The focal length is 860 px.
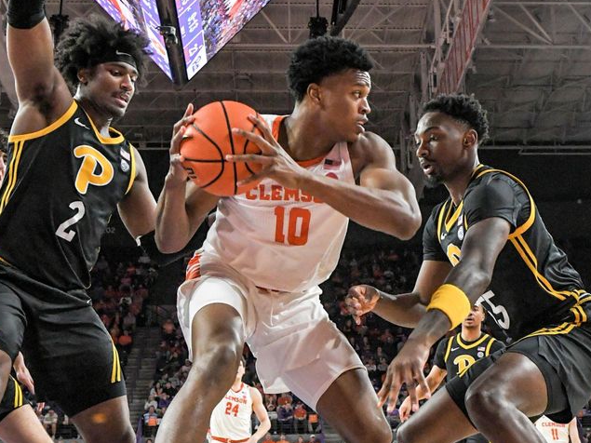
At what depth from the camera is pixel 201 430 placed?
3.15 m

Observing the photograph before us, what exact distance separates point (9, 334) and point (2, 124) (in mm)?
21923

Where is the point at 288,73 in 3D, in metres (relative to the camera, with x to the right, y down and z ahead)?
(-0.04, -0.75, 4.39)

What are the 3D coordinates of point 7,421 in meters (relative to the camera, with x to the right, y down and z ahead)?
(-1.45, 1.00, 4.34)

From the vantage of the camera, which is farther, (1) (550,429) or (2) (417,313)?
(1) (550,429)

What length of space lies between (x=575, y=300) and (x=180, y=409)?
230 centimetres

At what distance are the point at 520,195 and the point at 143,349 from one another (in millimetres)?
19825

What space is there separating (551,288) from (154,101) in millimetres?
18628

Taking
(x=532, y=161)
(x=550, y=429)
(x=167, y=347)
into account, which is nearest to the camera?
(x=550, y=429)

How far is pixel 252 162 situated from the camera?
11.3 feet

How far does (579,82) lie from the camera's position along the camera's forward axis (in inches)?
847

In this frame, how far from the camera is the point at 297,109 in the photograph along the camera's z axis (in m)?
4.32

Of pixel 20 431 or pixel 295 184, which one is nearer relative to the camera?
pixel 295 184

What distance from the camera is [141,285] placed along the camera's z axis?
25.9m

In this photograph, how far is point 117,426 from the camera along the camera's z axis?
12.8ft

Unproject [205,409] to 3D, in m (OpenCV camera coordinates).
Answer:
(-0.34, 0.70, 3.21)

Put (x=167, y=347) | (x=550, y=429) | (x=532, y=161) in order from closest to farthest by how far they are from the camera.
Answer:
(x=550, y=429), (x=167, y=347), (x=532, y=161)

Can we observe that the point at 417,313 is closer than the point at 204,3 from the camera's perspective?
Yes

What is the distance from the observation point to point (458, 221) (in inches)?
184

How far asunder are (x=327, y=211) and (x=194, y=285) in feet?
2.35

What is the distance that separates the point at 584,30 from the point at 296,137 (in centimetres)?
1673

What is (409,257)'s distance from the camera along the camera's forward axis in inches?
1045

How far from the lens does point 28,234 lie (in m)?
3.88
